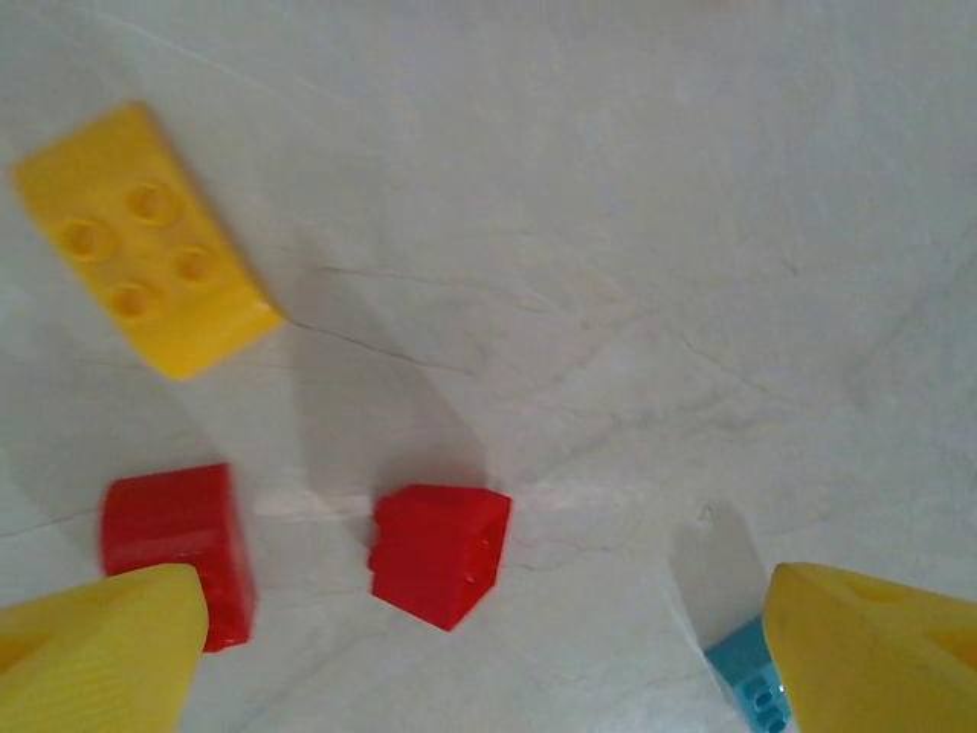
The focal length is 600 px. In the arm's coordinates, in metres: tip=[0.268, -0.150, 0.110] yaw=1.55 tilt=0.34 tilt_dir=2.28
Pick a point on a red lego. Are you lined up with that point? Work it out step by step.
Red lego: pixel (435, 553)
Spot straight below the gripper: (401, 418)
Offset right in the picture ≈ 0.006 m
Offset up in the picture ≈ -0.033 m
Picture right, in the arm's axes = (cos(yaw), sin(yaw)) = (cos(1.55), sin(1.55)) = (0.021, 1.000)
Picture up, in the arm's axes = (-sin(yaw), cos(yaw)) = (-1.000, 0.021)
Move = offset right × picture right + offset up × picture up = 0.006 × (0.021, 1.000) + (-0.033) × (-1.000, 0.021) = (0.033, 0.005) m
Target = tip + move = (0.268, -0.150) + (0.033, 0.005) = (0.301, -0.145) m
Distance to move = √(0.033² + 0.005²) = 0.033 m
Lined up (within 0.02 m)? 0.033 ≥ 0.02, so no
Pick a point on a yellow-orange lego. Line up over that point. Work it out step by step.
Yellow-orange lego: pixel (110, 194)
Spot straight below the gripper: (401, 418)
Offset right in the picture ≈ -0.065 m
Offset up in the picture ≈ 0.064 m
Picture right, in the arm's axes = (cos(yaw), sin(yaw)) = (cos(1.55), sin(1.55)) = (0.021, 1.000)
Picture up, in the arm's axes = (-sin(yaw), cos(yaw)) = (-1.000, 0.021)
Move = offset right × picture right + offset up × picture up = -0.065 × (0.021, 1.000) + 0.064 × (-1.000, 0.021) = (-0.065, -0.064) m
Target = tip + move = (0.268, -0.150) + (-0.065, -0.064) = (0.203, -0.214) m
Distance to move = √((-0.065)² + (-0.064)²) = 0.091 m
Lined up to begin with (within 0.02 m)? 0.091 ≥ 0.02, so no
